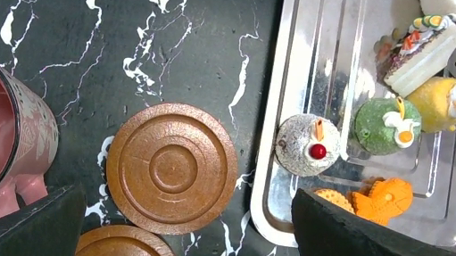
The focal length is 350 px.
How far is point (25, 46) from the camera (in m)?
0.279
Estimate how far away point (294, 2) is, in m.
0.320
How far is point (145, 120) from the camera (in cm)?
28.4
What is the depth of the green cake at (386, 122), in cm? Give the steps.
True size ≈ 5.1 cm
Edge pixels: (386, 98), (388, 154)
Apparent size = √((388 - 386)² + (154 - 98)²) = 56 px
Distance = focal length · true size / apparent size = 350 · 5.1 / 56 = 31.9 cm
